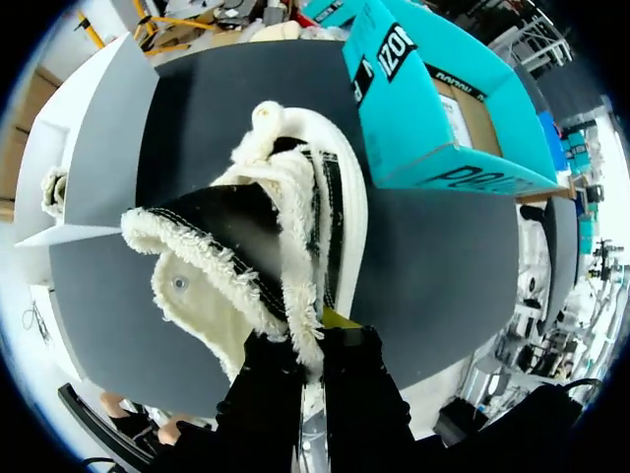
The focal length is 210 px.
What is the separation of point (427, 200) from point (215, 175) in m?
0.311

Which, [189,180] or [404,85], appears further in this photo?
[189,180]

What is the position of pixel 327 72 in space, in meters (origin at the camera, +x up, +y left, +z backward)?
(0.268, -0.020, -0.272)

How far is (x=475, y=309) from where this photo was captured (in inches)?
12.12

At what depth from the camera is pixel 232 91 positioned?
9.80 inches

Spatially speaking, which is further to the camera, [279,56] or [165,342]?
[279,56]

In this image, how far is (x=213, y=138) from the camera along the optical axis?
0.245 m

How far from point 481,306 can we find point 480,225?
17.1 centimetres

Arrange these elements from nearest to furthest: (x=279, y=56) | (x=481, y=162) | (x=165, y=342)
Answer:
(x=481, y=162) → (x=165, y=342) → (x=279, y=56)

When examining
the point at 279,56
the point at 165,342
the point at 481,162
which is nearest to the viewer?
the point at 481,162

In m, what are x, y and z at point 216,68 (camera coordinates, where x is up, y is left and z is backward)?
(0.282, 0.170, -0.243)

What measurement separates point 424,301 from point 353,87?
35.9cm

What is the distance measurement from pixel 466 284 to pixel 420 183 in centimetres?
21.4

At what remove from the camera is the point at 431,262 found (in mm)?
289

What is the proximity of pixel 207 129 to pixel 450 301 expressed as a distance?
475 mm

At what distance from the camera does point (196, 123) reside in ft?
0.788

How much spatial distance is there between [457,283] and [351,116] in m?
0.327

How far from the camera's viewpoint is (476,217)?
0.309m

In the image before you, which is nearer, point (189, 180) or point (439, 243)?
point (189, 180)

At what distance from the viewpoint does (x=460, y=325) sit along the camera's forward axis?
11.82 inches

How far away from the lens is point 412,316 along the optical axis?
0.282m

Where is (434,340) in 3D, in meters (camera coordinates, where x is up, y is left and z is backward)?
(-0.190, -0.212, -0.290)

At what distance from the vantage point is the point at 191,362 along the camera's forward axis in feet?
0.757
